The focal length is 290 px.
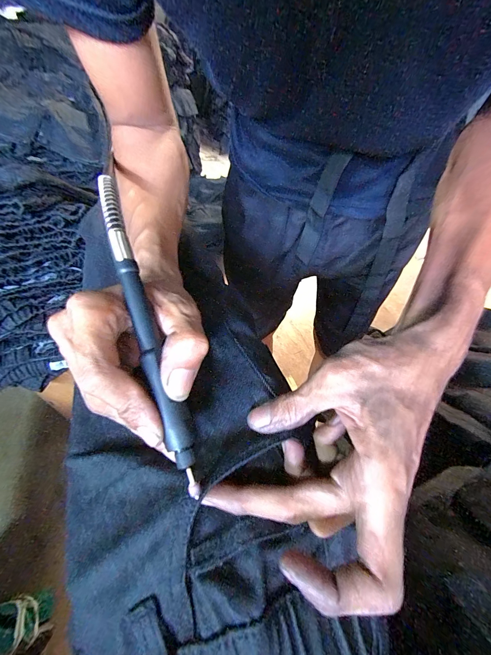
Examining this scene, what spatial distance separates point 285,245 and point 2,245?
1.748 feet

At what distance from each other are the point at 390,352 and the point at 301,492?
0.306ft

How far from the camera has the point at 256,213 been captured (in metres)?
0.479

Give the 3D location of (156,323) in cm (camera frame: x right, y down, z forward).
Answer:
(-5.6, -0.2, 18.0)

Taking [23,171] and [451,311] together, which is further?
[23,171]

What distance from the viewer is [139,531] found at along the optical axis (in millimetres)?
158

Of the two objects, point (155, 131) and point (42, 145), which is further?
point (42, 145)

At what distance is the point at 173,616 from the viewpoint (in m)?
0.143

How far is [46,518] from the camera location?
90.8cm

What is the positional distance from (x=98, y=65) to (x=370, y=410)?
350mm

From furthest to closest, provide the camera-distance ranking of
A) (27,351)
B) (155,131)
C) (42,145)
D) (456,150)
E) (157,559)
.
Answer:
1. (42,145)
2. (27,351)
3. (155,131)
4. (456,150)
5. (157,559)

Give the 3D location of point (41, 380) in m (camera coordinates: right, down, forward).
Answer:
(-0.517, 0.135, 0.725)

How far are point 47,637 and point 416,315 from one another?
45.41 inches

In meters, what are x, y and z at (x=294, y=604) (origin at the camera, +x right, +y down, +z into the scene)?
(0.026, 0.146, 0.150)

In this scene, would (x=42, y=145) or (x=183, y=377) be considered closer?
(x=183, y=377)

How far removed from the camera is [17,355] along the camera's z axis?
25.83 inches

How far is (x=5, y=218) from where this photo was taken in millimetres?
523

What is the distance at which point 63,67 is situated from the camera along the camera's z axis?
3.965ft

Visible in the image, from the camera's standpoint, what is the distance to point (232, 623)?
137mm

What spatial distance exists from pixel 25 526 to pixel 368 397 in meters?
1.215

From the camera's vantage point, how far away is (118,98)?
0.913 ft

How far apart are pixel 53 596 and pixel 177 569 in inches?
38.62

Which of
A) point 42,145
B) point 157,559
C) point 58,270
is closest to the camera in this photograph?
point 157,559
